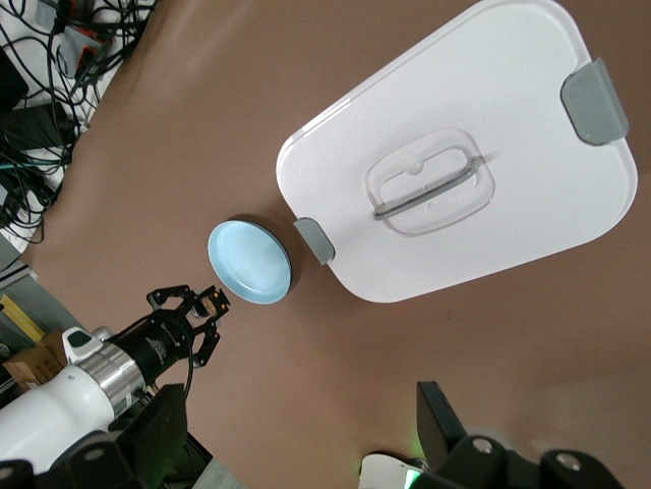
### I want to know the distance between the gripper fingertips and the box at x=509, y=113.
303 mm.

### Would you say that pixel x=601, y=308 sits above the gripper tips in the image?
Yes.

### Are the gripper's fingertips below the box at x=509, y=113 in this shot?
Yes.

